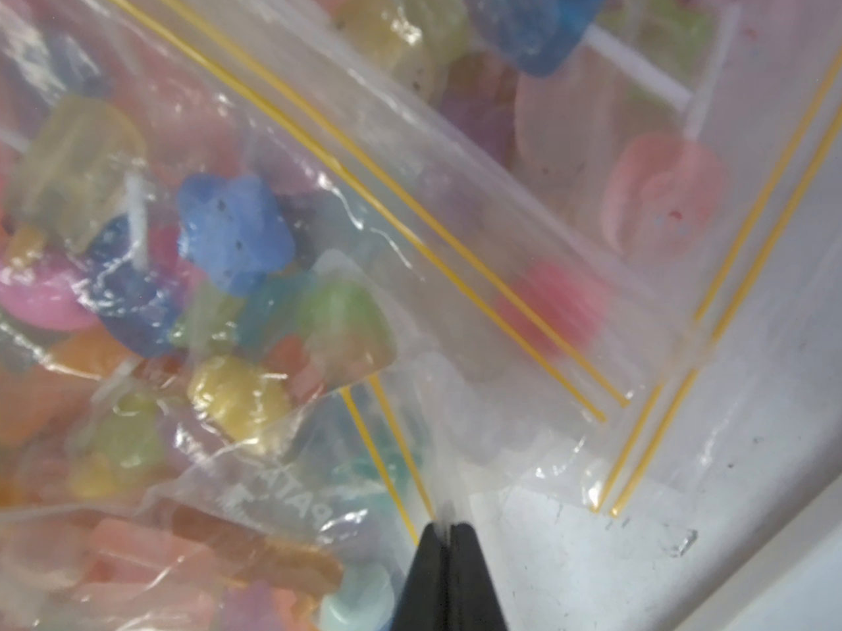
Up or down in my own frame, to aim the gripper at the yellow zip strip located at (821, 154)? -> up
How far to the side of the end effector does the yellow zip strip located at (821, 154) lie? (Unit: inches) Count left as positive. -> -2.8
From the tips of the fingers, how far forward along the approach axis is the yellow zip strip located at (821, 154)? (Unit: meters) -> 0.025
